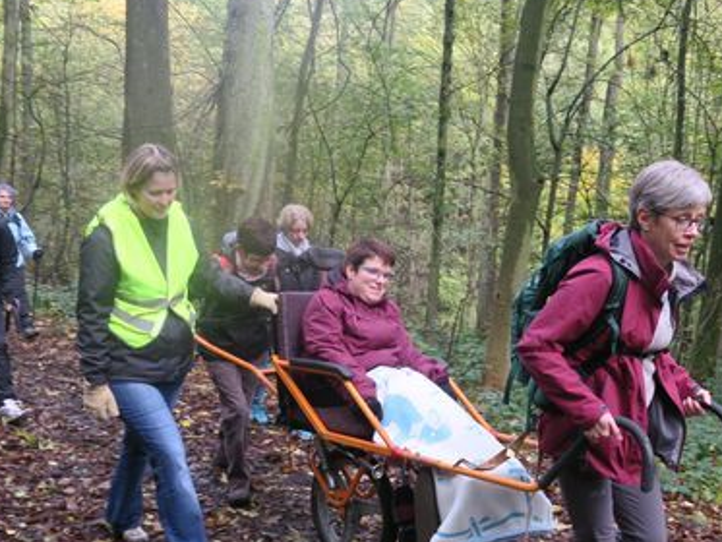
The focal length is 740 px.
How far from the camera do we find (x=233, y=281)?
14.0 feet

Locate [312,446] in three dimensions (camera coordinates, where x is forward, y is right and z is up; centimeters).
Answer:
(414, -26, -98)

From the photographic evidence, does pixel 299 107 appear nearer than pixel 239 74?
No

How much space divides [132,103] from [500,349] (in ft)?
16.5

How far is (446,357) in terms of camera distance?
34.2 feet

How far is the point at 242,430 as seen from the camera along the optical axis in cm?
482

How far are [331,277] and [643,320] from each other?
255 cm

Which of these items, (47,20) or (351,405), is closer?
(351,405)

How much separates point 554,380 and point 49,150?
656 inches

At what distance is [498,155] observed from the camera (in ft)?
43.7

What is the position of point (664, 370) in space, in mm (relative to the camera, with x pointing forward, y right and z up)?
(2870, 1223, -400)

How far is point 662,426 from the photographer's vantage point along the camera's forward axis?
287cm

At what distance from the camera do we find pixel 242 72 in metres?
8.64

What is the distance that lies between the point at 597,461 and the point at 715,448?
475cm

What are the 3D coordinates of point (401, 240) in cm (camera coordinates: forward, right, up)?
(1892, 106, 74)

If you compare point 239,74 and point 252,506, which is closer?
point 252,506

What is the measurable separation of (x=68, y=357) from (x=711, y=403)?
7.85 metres

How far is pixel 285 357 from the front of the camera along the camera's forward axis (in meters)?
4.25

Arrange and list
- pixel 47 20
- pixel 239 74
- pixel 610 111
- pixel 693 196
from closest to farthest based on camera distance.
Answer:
pixel 693 196, pixel 239 74, pixel 610 111, pixel 47 20

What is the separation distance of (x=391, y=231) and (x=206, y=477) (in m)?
14.0

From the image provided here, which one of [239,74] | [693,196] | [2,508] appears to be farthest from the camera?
[239,74]

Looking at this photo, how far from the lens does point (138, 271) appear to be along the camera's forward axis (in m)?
3.56

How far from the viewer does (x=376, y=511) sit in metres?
3.84
